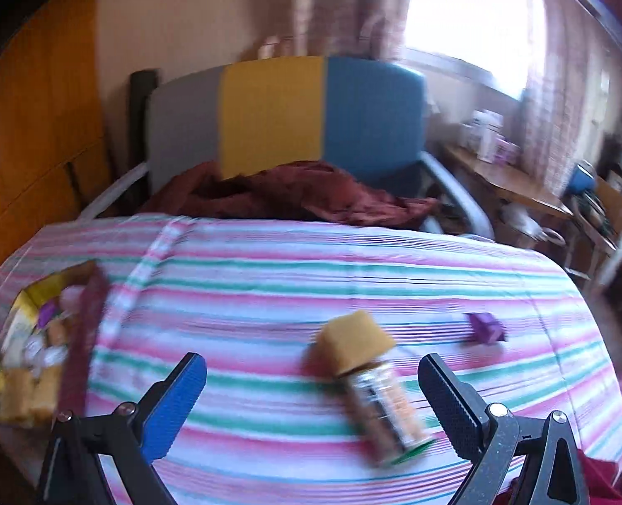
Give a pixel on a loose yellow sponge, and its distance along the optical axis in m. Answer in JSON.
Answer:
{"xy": [354, 336], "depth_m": 0.243}

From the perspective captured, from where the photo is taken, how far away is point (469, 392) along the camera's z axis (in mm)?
67

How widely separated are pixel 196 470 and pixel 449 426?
0.726 feet

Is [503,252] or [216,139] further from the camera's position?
[216,139]

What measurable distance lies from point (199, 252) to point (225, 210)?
16.6 centimetres

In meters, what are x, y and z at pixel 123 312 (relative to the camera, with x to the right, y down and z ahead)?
(-0.276, 0.080, 0.293)

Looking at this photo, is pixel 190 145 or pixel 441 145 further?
pixel 441 145

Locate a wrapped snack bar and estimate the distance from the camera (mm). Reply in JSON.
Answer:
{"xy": [385, 407], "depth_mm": 194}

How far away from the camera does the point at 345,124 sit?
2.677 feet

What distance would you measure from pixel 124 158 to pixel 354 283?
1.56 m

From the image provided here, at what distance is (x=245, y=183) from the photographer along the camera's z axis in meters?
0.56

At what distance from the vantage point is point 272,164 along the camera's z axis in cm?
89.9

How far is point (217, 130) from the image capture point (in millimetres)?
846

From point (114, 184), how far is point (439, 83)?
1.47m

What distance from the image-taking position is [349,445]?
0.18 m

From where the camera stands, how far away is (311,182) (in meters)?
0.54

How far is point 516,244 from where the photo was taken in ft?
2.46

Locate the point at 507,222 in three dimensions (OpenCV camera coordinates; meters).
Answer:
(0.769, -0.143, 0.781)

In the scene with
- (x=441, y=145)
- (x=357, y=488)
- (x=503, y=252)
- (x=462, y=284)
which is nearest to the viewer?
(x=357, y=488)
